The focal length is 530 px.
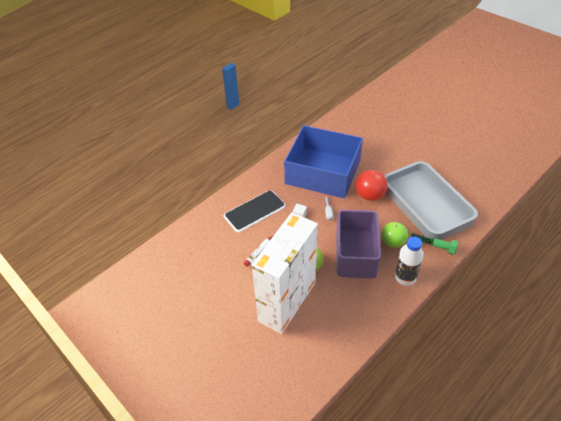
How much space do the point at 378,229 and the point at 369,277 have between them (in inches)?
4.49

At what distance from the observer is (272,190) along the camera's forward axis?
4.708 feet

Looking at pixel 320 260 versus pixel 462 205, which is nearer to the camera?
pixel 320 260

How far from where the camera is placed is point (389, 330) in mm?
1161

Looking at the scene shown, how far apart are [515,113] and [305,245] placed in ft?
3.07

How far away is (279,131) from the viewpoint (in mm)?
2598

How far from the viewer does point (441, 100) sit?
5.526ft

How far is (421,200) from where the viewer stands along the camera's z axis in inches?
55.30

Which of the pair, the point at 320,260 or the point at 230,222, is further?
the point at 230,222

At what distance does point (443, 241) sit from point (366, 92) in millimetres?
639

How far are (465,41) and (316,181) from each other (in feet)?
2.95

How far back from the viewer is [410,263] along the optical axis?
117.3 centimetres

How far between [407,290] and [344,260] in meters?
0.16

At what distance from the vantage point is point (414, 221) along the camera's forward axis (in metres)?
1.35

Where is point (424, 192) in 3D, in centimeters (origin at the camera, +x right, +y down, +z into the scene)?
(37.9, -4.7, 142.3)

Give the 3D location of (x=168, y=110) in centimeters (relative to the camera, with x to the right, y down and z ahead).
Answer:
(-58.1, -52.2, 273.6)

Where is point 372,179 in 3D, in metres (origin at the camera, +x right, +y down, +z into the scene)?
(0.234, -0.079, 1.362)

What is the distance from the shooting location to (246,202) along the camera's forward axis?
140.9 centimetres

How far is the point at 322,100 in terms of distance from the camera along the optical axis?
2749mm

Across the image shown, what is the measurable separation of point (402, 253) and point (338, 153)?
0.44m
